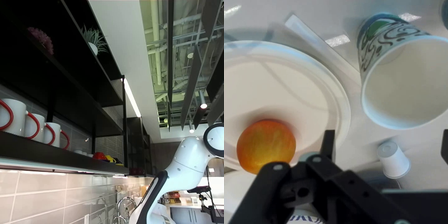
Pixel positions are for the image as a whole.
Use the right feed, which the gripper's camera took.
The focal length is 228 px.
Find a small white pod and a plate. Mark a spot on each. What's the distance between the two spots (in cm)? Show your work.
Small white pod: pixel (394, 160), depth: about 36.6 cm
Plate: pixel (225, 84), depth: about 27.8 cm
Difference in the image plane: about 25.0 cm
Depth difference = 36.6 - 27.8 = 8.8 cm
Distance = sqrt(difference in the image plane^2 + depth difference^2) = sqrt(25.0^2 + 8.8^2) = 26.5 cm
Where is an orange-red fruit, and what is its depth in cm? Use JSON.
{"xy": [266, 146], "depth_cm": 28.8}
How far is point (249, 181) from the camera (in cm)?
39.9
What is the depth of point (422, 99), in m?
0.21
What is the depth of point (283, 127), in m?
0.31
